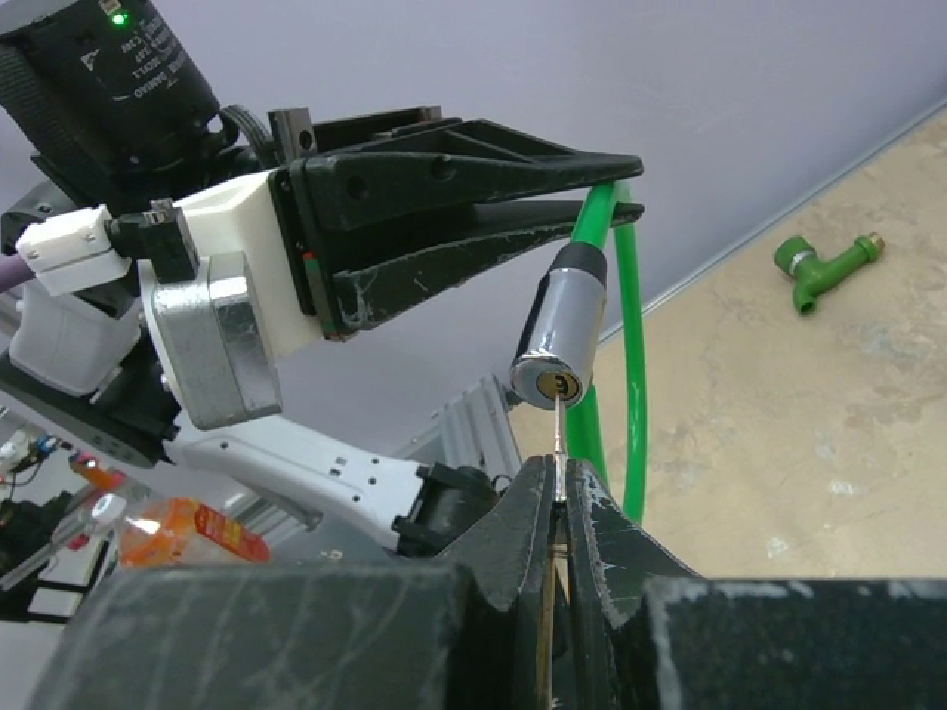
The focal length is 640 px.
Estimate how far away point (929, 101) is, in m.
0.791
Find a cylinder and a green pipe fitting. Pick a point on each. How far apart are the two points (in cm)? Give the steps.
Cylinder: pixel (552, 369), depth ≈ 17.0 cm
Green pipe fitting: pixel (819, 274), depth ≈ 63.0 cm
Difference across the image ≈ 26.4 cm
Depth difference = 63.0 − 17.0 = 46.0 cm
Distance = √(difference across the image² + depth difference²) = √(26.4² + 46.0²) = 53.0 cm
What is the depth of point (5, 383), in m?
0.428
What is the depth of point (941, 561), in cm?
43.4
